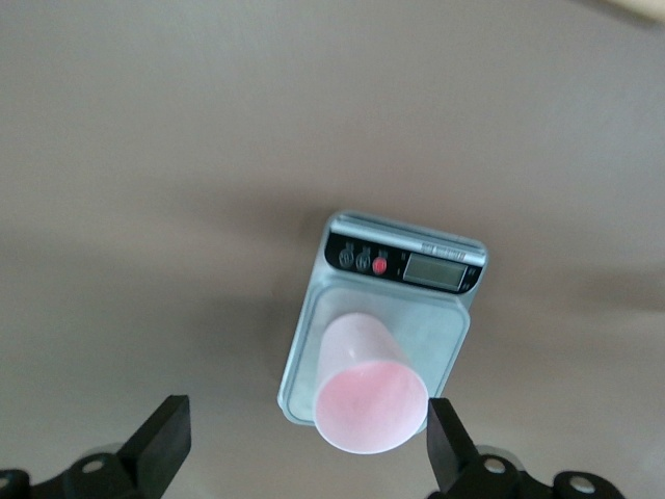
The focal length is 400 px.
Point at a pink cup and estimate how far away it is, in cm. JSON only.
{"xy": [349, 420], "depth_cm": 25.9}
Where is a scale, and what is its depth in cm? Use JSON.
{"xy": [411, 276], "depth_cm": 34.4}
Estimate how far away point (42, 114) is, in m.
0.280
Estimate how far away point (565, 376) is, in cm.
43.4
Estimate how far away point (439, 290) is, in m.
0.353
